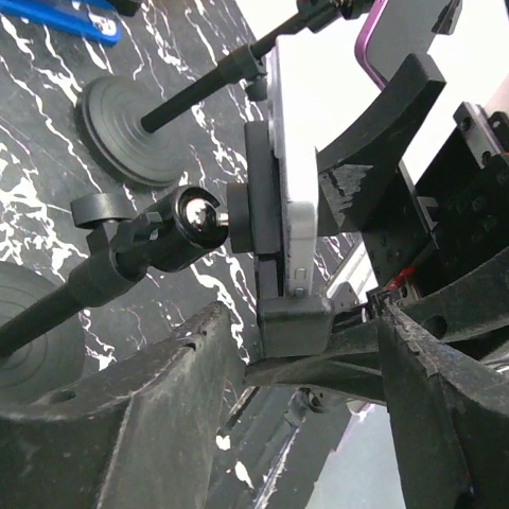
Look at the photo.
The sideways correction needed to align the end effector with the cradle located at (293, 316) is 3 mm to the left.
